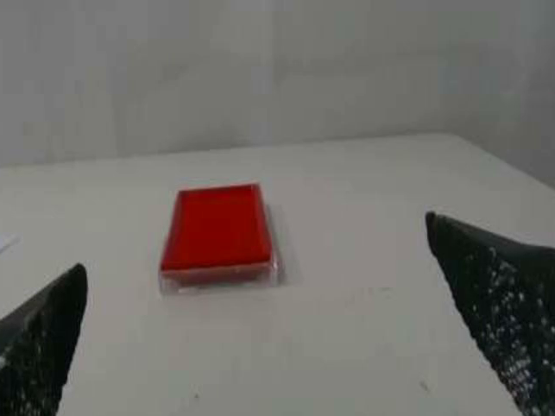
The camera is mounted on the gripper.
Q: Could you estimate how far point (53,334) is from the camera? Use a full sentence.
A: The z-distance from the camera to point (53,334) is 9.3 centimetres.
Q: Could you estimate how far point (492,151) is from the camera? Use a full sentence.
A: The z-distance from the camera to point (492,151) is 64.4 centimetres.
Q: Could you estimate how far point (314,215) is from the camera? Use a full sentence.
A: The z-distance from the camera to point (314,215) is 42.1 centimetres.
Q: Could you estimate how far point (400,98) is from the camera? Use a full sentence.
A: The z-distance from the camera to point (400,98) is 61.5 centimetres.
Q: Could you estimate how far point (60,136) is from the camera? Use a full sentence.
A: The z-distance from the camera to point (60,136) is 57.7 centimetres.
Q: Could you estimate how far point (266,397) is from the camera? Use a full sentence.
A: The z-distance from the camera to point (266,397) is 23.1 centimetres.
